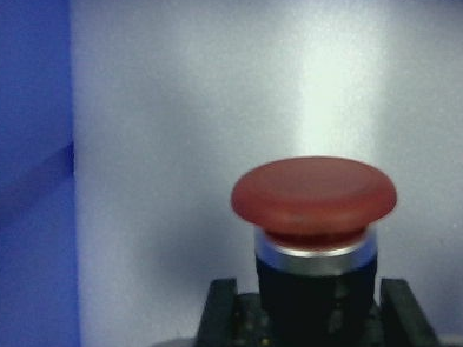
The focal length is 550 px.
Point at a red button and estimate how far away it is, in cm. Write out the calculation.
Pixel: (313, 192)
Endpoints: (231, 202), (396, 202)
Size in pixels = 396 − 231 = 165 px
Real size ≈ 4.3 cm
Distance from the camera = focal length × real size ÷ size in pixels = 550 × 4.3 ÷ 165 = 14.3 cm
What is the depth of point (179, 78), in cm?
17.2
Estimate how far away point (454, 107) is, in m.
0.169
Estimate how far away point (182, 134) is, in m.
0.175
